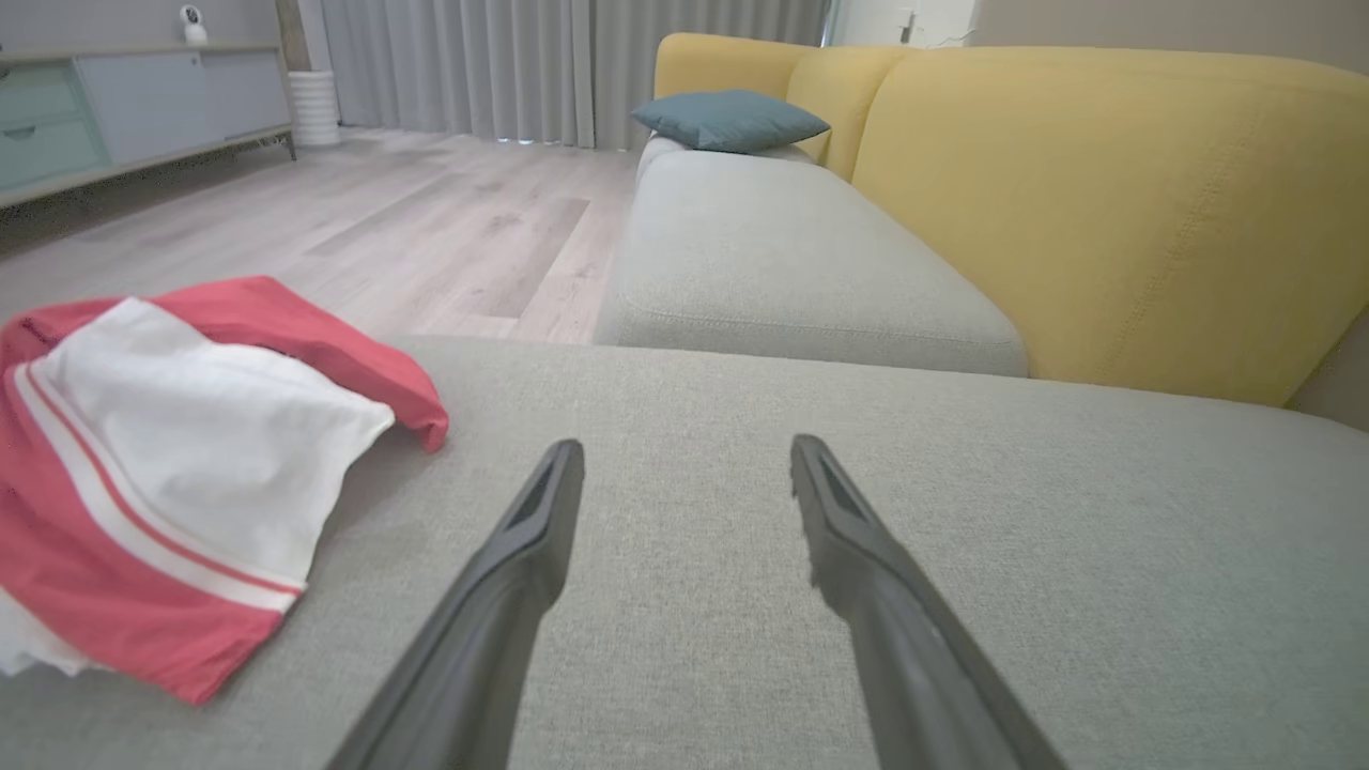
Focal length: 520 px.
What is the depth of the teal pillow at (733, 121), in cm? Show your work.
Physical size ≈ 60.0 cm
Edges: (639, 121), (824, 121)
Apparent size = 824 − 639 = 185 px
Depth = focal length × physical size / apparent size = 520 × 60.0 / 185 = 168.6 cm
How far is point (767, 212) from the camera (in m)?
0.929
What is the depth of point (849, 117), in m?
1.549
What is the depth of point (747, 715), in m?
0.212
